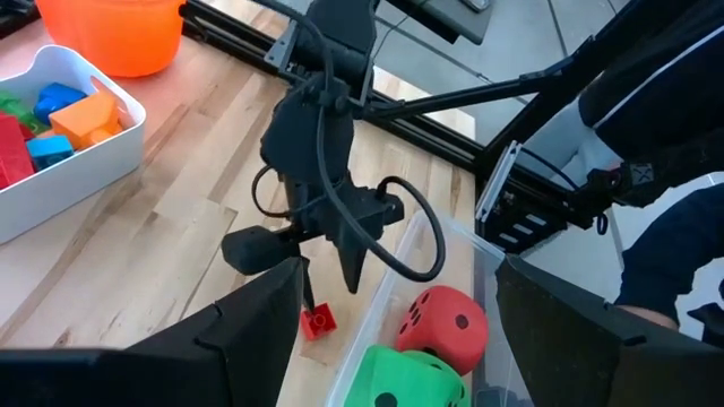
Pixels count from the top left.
Need depth of the green die near (x=398, y=382) from the camera.
=> 29 cm
Ignore everything else; how wide is the red block near (x=444, y=329)?
=> 9 cm
Tell me the distance from the viewpoint to the red block near (x=444, y=329).
=> 40 cm
What's the camera's distance to the blue block near (x=51, y=148)?
=> 35 cm
